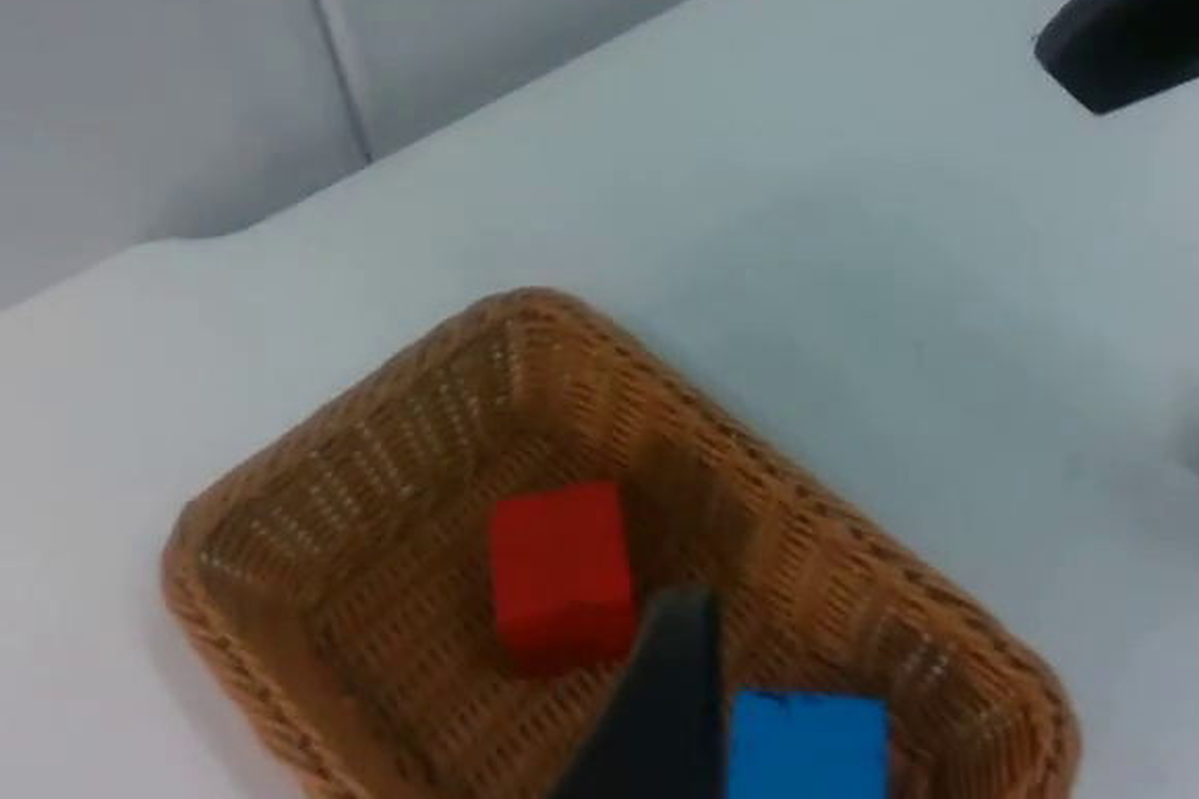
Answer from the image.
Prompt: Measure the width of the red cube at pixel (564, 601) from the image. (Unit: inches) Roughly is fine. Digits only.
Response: 2

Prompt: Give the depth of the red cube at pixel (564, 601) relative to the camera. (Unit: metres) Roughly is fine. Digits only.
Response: 0.44

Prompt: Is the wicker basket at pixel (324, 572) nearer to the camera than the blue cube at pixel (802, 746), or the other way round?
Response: blue cube

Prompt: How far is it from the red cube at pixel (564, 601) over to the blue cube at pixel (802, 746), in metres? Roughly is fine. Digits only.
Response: 0.10

